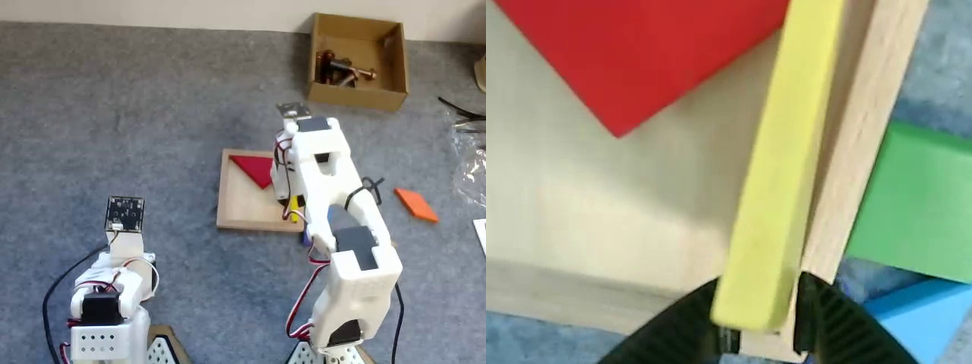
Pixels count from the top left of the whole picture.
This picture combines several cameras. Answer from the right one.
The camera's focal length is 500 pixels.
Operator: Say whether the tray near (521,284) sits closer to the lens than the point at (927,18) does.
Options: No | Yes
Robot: No
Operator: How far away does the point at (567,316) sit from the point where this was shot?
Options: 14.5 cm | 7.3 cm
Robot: 14.5 cm
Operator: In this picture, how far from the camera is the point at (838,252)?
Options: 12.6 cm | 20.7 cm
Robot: 12.6 cm
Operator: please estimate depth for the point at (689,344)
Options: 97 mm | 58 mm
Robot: 97 mm
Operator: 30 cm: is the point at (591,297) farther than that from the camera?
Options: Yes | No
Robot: No
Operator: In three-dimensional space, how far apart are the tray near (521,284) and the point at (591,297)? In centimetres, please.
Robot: 1.9 cm
